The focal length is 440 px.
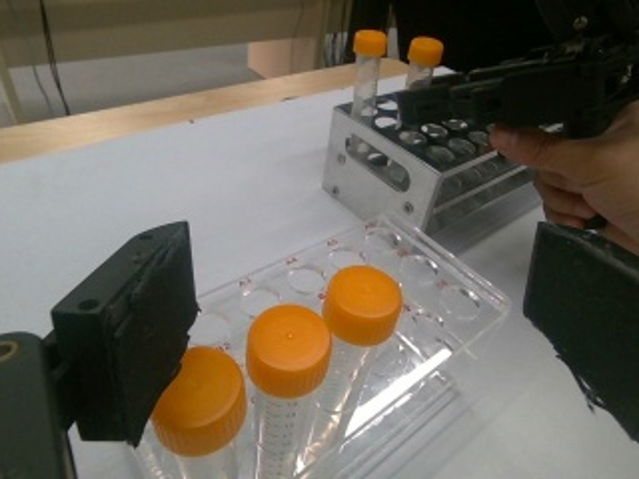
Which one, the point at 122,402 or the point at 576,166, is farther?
the point at 576,166

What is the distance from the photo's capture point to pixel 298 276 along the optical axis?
191 mm

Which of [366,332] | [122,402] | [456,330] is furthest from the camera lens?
[456,330]

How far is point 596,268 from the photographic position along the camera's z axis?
77 mm

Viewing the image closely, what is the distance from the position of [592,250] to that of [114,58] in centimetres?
267.9

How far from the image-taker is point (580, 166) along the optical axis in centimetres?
23.8

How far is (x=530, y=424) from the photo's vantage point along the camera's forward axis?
227 millimetres

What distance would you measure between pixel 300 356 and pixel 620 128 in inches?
9.40

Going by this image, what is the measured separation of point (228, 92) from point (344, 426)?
0.476m

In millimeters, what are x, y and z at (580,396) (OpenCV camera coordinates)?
(146, 88, 243)

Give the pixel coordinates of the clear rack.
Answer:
[436,300]

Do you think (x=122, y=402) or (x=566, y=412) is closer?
(x=122, y=402)

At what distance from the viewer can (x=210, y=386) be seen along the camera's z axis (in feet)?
0.287

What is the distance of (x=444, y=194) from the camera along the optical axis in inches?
11.28

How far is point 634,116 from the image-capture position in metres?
0.242

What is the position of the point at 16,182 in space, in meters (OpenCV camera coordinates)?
(-0.230, -0.043, 0.325)

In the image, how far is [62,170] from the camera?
34.3cm

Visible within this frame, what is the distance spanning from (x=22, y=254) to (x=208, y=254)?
0.381 ft
